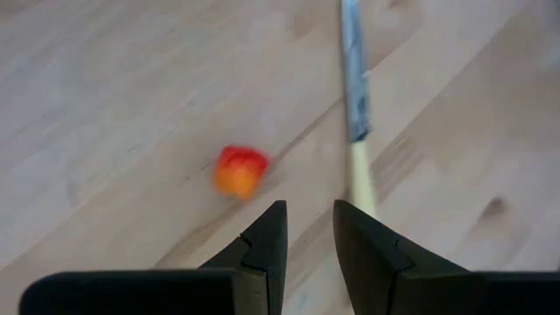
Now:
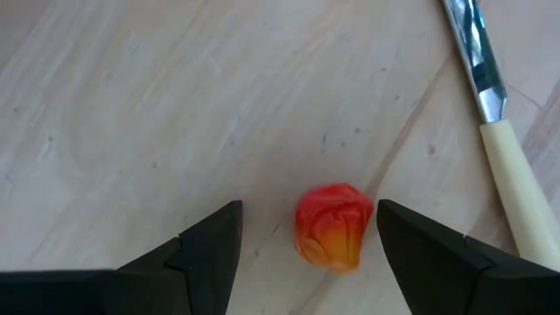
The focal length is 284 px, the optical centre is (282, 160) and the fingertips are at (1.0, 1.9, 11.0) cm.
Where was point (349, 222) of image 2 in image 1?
[251, 167]
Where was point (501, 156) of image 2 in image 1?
[355, 163]
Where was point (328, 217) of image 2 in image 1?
[237, 161]
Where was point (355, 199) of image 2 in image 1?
[259, 155]
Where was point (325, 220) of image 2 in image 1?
[235, 162]
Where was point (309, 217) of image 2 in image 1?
[227, 158]
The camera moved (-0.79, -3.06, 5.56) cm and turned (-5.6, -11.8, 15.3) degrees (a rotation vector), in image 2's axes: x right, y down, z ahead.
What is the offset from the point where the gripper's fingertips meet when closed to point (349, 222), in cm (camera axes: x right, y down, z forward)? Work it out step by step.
Same point in image 1: (251, 167)
Lens distortion: small
Without the rotation = (251, 167) rotated by (5.6, 11.8, -15.3) degrees = (308, 140)
Shift in y = 140 − 222 = -82 px
Pixels from centre = 140 − 160 = -20 px
Depth = (focal length × move down − pixels from centre × move ahead) / shift = (284 × (-3.06) − (-20) × 5.56) / (-82) = (-869.04 − (-111.2)) / (-82) = -757.84 / (-82) = 9.2 cm
Right of the camera = (x − centre x) × depth / focal length = (349 − 282) × 9.2 / 284 = 2.2 cm
Down from the camera = (y − centre y) × depth / focal length = (222 − 160) × 9.2 / 284 = 2.0 cm
Offset = (right, down, depth) − fingertips = (2.2, 2.0, 9.2) − (1.0, 1.9, 11.0) = (1.2, 0.1, -1.8) cm
Between the fingers? yes
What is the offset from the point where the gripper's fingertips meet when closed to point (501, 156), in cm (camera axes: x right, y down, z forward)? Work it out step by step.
Same point in image 1: (355, 163)
Lens distortion: small
Without the rotation = (355, 163) rotated by (5.6, 11.8, -15.3) degrees = (416, 105)
Shift in x = 416 − 501 = -85 px
Pixels from centre = 416 − 282 = 134 px
Depth = (focal length × move right − pixels from centre × move ahead) / shift = (284 × (-0.79) − 134 × 5.56) / (-85) = (-224.36 − 745.04) / (-85) = -969.4 / (-85) = 11.4 cm
Right of the camera = (x − centre x) × depth / focal length = (501 − 282) × 11.4 / 284 = 8.8 cm
Down from the camera = (y − centre y) × depth / focal length = (156 − 160) × 11.4 / 284 = -0.2 cm
Offset = (right, down, depth) − fingertips = (8.8, -0.2, 11.4) − (1.0, 1.9, 11.0) = (7.8, -2.1, 0.4) cm
Between the fingers? no
